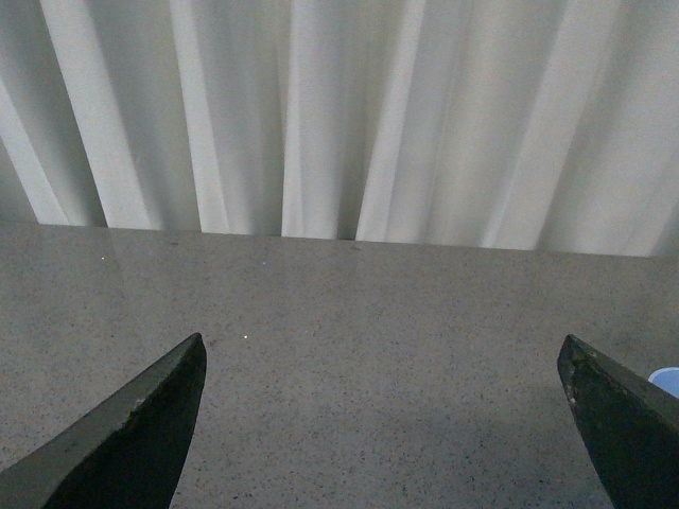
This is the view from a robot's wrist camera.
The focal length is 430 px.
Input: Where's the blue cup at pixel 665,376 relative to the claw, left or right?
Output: right
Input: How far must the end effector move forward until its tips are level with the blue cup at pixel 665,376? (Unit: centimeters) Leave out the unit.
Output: 15.8
